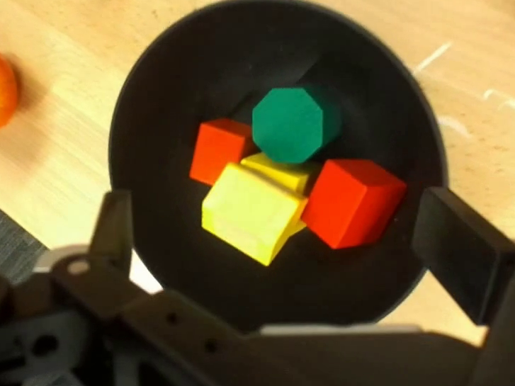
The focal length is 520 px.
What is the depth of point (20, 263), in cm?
181.0
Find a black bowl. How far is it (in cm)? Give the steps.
Pixel: (199, 59)
Edge pixels: (109, 172), (444, 151)
Apparent span = √((444 - 109)² + (172 - 151)²) = 336 px
Actual span ≈ 16.7 cm
Depth = focal length · actual span / apparent span = 520 · 16.7 / 336 = 25.8 cm
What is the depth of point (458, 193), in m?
0.268
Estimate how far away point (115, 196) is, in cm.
14.9
